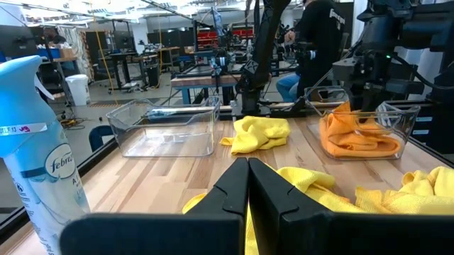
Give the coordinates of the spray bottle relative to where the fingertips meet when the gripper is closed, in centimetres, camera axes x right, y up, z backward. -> [-21.2, -0.2, -12.8]
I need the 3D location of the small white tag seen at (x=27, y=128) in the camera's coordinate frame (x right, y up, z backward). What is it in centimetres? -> [-20.4, 0.1, -23.0]
